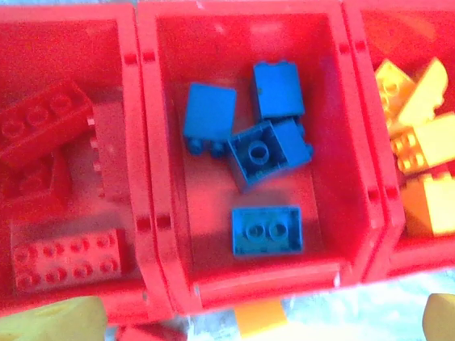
> If a gripper meant to grasp the rightmost of the blue brick at pixel (264, 230) or the yellow brick at pixel (433, 201) in the image slipped onto the other one, which did it end up grasping? Return JSON.
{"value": "the blue brick"}
> If this picture were rotated 180 degrees, would the blue brick at pixel (264, 230) end up to the left or right of the yellow brick at pixel (433, 201)? Return JSON.
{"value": "right"}
